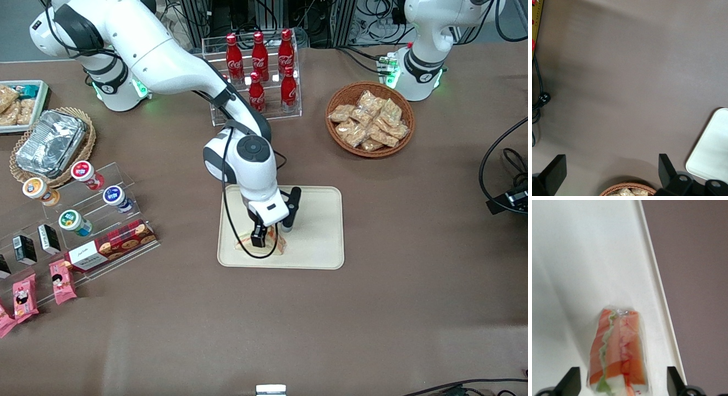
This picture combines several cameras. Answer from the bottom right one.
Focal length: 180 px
Prompt: My fingers vs the sandwich near (618,351): how far apart, left to right in meters? Just the number. Positive means right.
Response: -0.005

Prompt: For alignment with the tray near (542,268), what lateral step should the arm take in meters? Just the number. Use signs: + is right.
Response: -0.103

Prompt: depth from camera for the sandwich near (618,351)
(in meters) Just the number.
Response: 0.149

